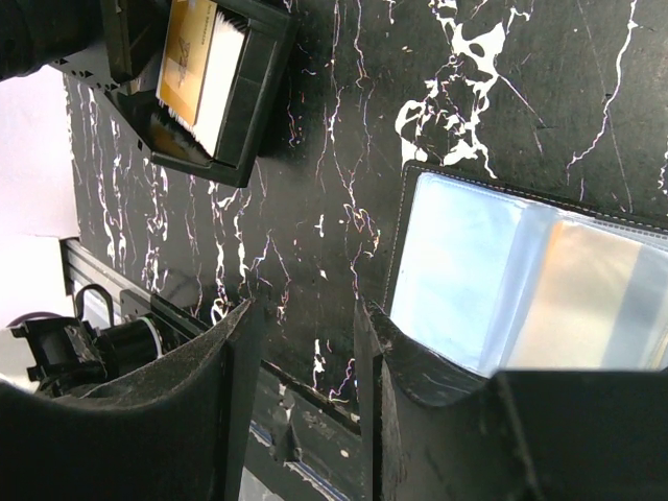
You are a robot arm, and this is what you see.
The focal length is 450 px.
Operator: Find the real distance, not the image one, between the spot at column 314, row 91 and the spot at column 276, row 238. Give it in m.
Robot: 0.114
Operator: Find the real distance, not the image one, between the spot at column 610, row 318 and the spot at column 643, row 129. Give it in m.
Robot: 0.079
Operator: Find the real distance, not the image one, between the spot at column 196, row 254 and the spot at column 557, row 61. Give it in m.
Robot: 0.348
Operator: How far is the spot at column 557, row 61 from where the picture was taken, in m?
Robot: 0.198
